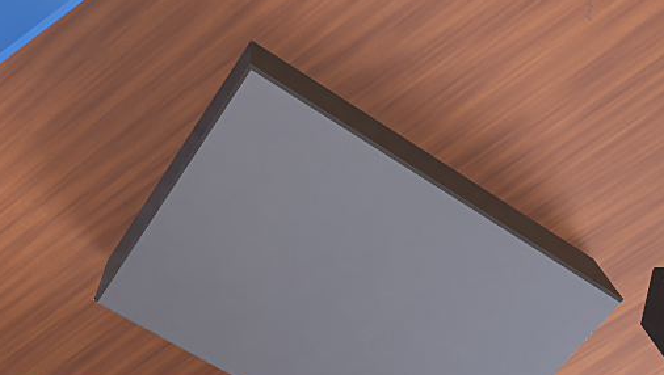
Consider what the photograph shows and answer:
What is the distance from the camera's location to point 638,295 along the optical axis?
8.92 inches

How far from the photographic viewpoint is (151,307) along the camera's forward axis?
0.194 meters

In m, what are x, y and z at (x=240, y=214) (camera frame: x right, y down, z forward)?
(-0.019, 0.006, 0.187)

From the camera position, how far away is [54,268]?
0.212 metres

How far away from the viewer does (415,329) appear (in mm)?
201

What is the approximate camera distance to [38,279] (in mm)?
213

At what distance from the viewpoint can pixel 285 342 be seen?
20.0cm

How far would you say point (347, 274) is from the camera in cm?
19.4

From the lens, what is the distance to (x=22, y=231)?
20.8 centimetres

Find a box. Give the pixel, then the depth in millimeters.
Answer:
[352, 273], 194 millimeters

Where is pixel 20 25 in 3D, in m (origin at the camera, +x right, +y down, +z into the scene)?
(-0.056, -0.029, 0.156)
